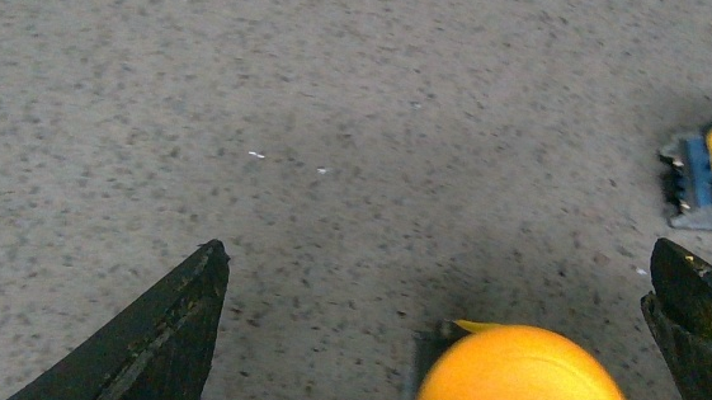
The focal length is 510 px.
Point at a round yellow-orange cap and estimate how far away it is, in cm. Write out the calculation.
Location: (510, 381)
Edge pixels: (424, 382), (613, 382)
Size in pixels = 613 - 424 = 189 px
Actual size ~ 3.2 cm
Distance = focal length * actual size / size in pixels = 510 * 3.2 / 189 = 8.6 cm
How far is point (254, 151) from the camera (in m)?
0.177
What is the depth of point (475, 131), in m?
0.185
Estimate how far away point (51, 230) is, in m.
0.162
